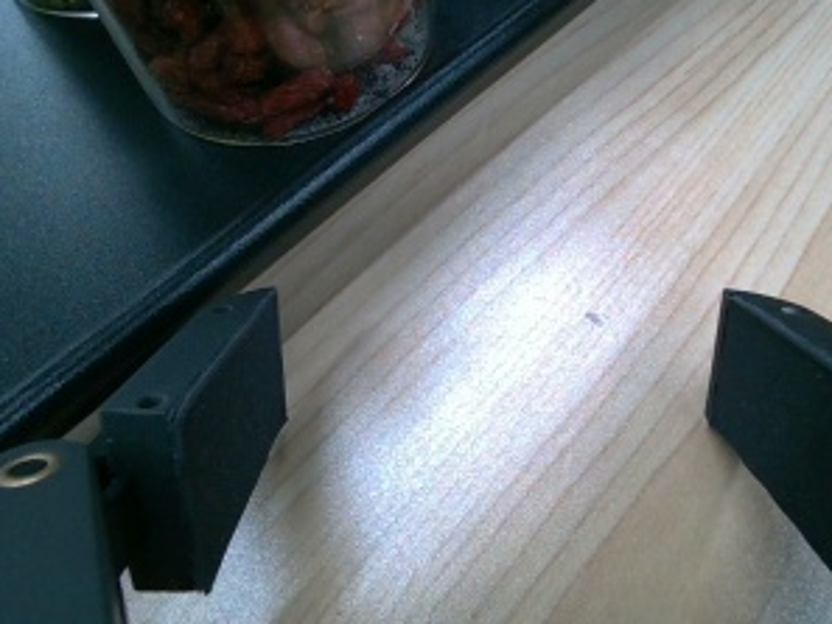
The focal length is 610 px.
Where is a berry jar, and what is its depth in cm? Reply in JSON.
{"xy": [270, 40], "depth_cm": 10.5}
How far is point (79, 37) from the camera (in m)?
0.15
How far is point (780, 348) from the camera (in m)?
0.07
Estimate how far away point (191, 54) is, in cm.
10.7
